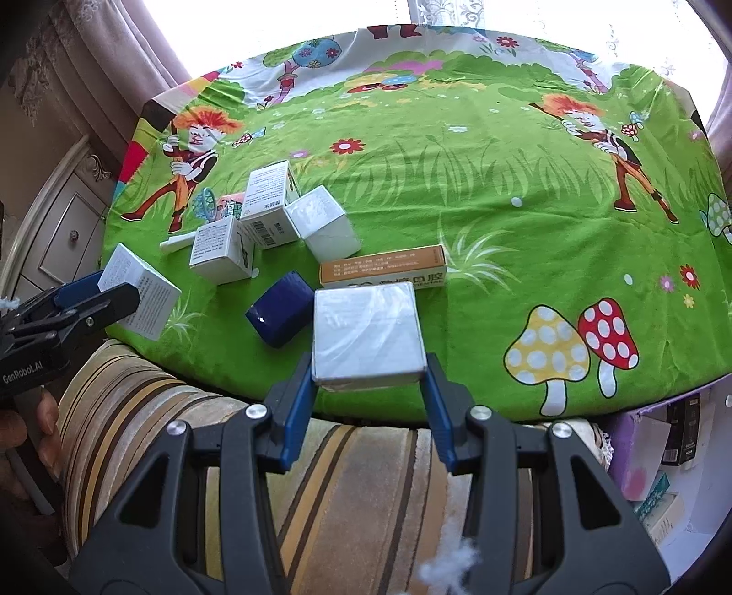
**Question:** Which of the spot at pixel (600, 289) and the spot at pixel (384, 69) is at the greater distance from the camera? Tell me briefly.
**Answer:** The spot at pixel (384, 69) is more distant.

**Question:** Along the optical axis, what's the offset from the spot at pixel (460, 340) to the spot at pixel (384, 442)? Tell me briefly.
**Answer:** Just about -4.4 cm.

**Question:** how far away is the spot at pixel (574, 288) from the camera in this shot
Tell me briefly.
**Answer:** Around 16.8 cm.

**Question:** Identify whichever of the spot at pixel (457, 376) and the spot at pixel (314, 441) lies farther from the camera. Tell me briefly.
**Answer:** The spot at pixel (457, 376) is further away.

